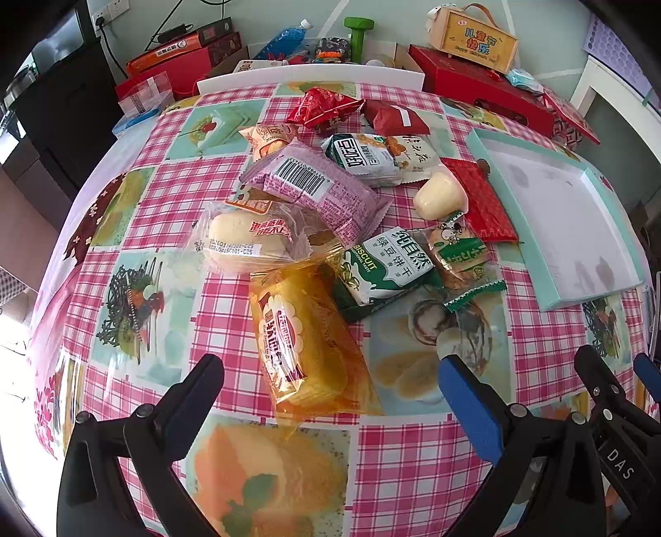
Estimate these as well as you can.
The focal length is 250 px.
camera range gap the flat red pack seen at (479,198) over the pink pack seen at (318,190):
0.042 m
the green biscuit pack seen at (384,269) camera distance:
0.160 m
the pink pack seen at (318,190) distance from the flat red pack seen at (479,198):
0.162 m
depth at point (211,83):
0.318 m
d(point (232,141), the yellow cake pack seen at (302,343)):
0.265 m
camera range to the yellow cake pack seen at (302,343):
0.119 m
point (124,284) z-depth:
0.185 m
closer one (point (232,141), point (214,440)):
point (214,440)
